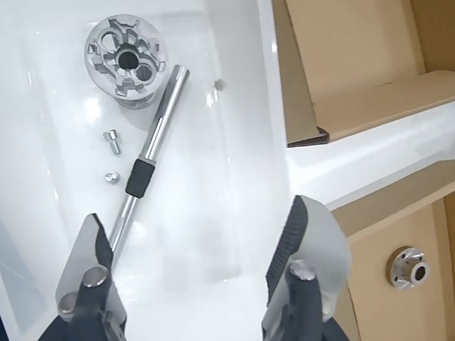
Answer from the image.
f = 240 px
Q: Suppose the flange is to be moved into the hub's column of the photo. Is the needed shift toward the left?
A: yes
Q: If the wrist rolled 180 degrees so the camera is upside down, would the hub show up to the left or right of the flange?
A: right
Q: Does reaching the hub with the camera take a longer move than reaching the flange?
A: no
Q: Advising a photographer using on-camera flash on two matching objects: which risks being overexposed, the flange or the hub?
A: the hub
